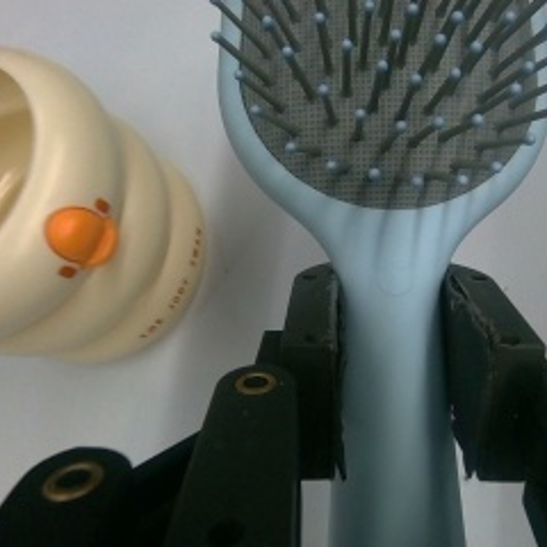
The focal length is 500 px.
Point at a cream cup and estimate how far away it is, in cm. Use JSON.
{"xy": [33, 219], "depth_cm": 13.9}
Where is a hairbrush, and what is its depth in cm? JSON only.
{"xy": [388, 108], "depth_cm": 8.2}
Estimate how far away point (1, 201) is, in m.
0.206
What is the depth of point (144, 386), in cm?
22.4
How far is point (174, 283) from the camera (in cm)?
20.4
